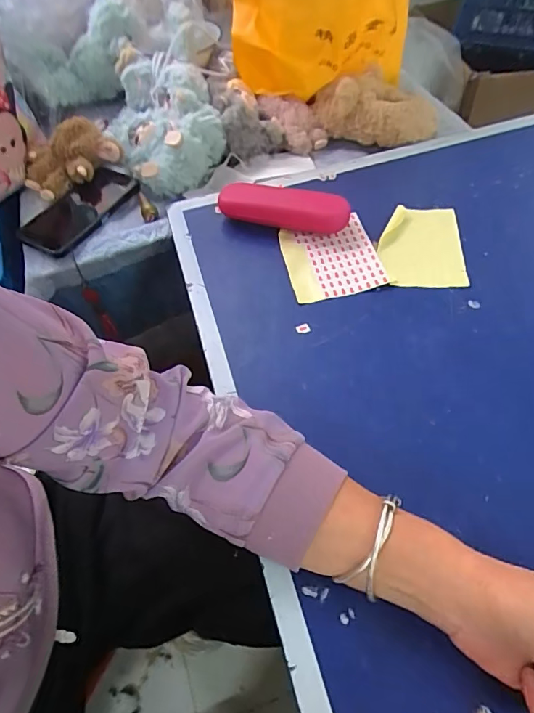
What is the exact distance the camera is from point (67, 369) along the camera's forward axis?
27.0 cm

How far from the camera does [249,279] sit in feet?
1.61

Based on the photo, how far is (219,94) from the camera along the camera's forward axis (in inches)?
24.45

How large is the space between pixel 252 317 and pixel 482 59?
1.18 meters

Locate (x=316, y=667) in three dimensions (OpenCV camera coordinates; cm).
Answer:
(3.3, 20.7, 30.4)

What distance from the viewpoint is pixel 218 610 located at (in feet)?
1.47

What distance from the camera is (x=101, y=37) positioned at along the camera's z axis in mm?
696

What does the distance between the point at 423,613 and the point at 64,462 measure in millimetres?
244

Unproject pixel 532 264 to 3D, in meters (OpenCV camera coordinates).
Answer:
(0.283, -0.098, 0.487)

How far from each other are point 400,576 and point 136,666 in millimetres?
682

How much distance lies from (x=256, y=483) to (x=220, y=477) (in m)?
0.03

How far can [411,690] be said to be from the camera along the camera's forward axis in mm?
292

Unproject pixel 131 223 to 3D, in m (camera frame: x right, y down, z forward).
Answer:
(-0.173, -0.171, 0.586)

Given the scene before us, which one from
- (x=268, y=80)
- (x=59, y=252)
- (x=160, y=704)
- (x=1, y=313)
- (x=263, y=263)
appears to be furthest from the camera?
(x=160, y=704)

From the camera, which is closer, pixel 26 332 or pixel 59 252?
pixel 26 332

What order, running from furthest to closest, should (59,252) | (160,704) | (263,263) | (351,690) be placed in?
(160,704) → (59,252) → (263,263) → (351,690)

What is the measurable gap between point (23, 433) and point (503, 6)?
1.61 m

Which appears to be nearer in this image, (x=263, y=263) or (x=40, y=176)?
(x=263, y=263)

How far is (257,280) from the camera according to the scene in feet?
1.60

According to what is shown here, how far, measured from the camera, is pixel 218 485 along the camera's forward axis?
311 millimetres

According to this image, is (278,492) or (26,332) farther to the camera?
(278,492)

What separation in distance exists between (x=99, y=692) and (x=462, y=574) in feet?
2.42

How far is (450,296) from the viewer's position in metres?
0.47
